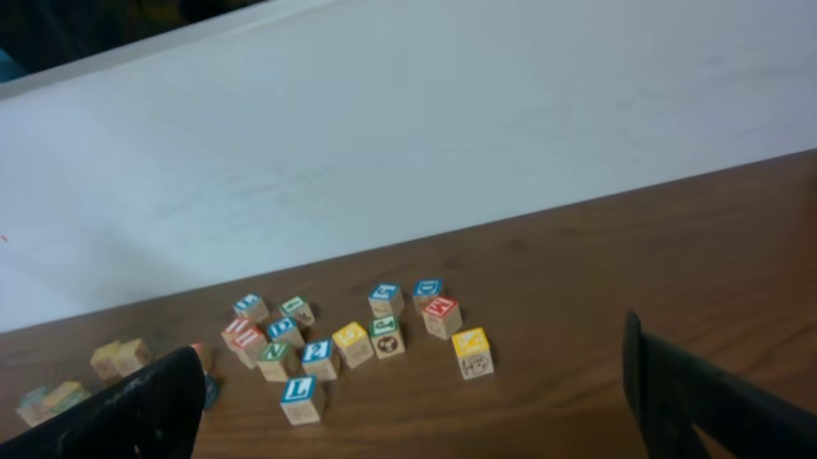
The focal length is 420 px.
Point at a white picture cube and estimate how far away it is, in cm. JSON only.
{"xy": [322, 357], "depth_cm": 42.1}
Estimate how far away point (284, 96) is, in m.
0.57
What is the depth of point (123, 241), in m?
0.67
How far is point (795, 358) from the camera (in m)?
0.32
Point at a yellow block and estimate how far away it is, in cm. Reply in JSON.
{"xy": [350, 333], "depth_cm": 44.5}
